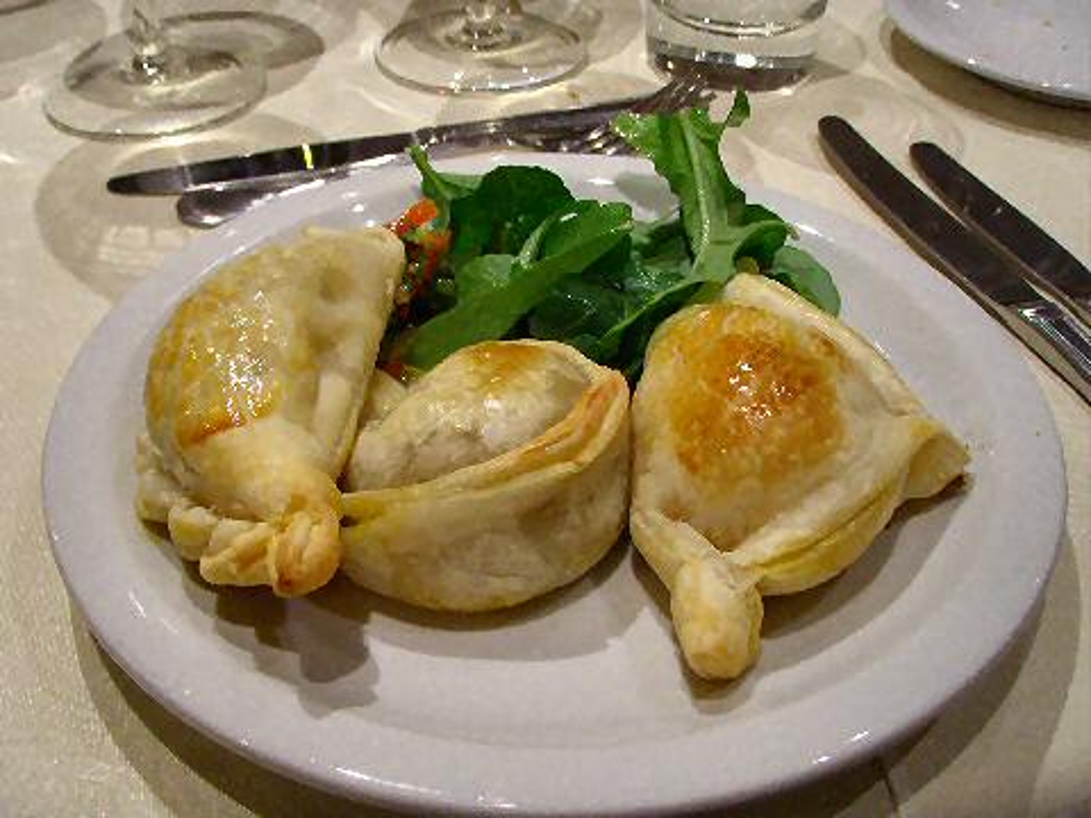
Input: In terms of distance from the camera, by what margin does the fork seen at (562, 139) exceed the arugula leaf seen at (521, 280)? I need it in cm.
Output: 12.7cm
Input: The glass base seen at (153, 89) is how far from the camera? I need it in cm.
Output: 59.6cm
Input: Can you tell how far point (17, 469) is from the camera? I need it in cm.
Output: 42.4cm
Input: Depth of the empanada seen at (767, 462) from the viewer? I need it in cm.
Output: 36.8cm
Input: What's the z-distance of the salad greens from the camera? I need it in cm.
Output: 41.5cm
